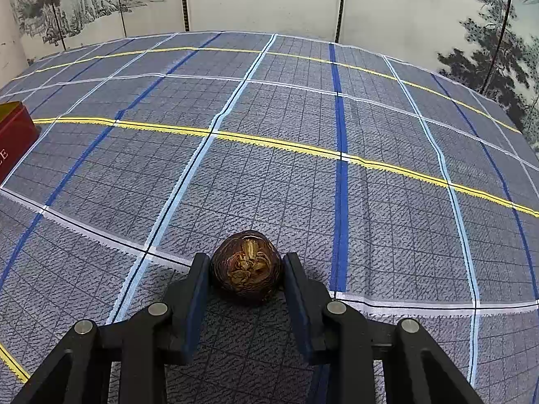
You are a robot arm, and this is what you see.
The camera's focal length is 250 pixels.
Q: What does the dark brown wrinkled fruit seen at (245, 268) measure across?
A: 33 mm.
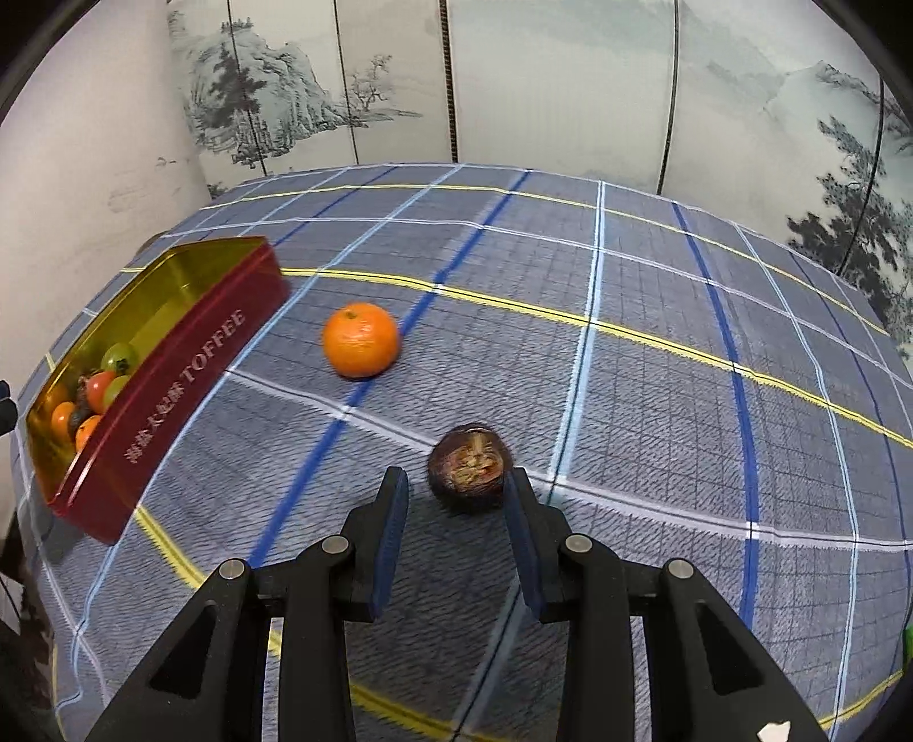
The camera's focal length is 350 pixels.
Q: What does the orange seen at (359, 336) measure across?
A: 39 mm.
